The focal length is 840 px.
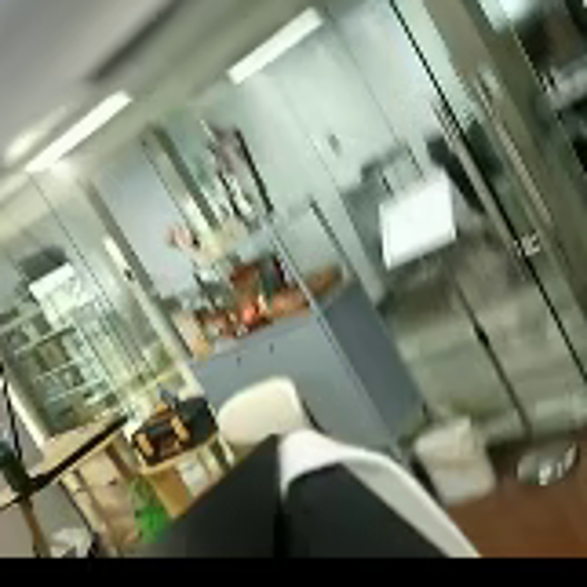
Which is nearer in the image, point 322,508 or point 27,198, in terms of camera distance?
point 322,508

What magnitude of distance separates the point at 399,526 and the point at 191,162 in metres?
2.87

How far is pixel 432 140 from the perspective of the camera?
2.56 m

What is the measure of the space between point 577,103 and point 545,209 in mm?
314

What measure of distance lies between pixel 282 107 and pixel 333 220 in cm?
40.7

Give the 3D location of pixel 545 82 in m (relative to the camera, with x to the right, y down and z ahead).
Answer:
(0.702, -0.591, 2.353)

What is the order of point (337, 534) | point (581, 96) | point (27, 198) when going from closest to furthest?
1. point (337, 534)
2. point (581, 96)
3. point (27, 198)

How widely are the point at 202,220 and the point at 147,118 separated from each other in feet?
1.35

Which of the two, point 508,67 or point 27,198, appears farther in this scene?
point 27,198

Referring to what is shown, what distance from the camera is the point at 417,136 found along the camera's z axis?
2573 mm

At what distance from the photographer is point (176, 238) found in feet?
10.00

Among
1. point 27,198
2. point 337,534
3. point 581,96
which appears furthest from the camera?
point 27,198

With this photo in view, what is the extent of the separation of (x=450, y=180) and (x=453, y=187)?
25 mm

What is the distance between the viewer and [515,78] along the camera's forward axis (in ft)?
7.82

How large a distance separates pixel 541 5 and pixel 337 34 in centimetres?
61.8

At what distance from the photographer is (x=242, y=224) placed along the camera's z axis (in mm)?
2905

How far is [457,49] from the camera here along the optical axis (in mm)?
2424

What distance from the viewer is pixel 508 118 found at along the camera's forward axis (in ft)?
7.99

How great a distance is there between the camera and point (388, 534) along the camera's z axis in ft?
0.46

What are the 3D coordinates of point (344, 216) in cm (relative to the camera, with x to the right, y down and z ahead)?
(16.8, -25.2, 275.5)

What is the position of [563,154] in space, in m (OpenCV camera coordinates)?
(0.767, -0.395, 2.396)

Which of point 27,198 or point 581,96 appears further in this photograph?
point 27,198

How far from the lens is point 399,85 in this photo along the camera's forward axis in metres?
2.55
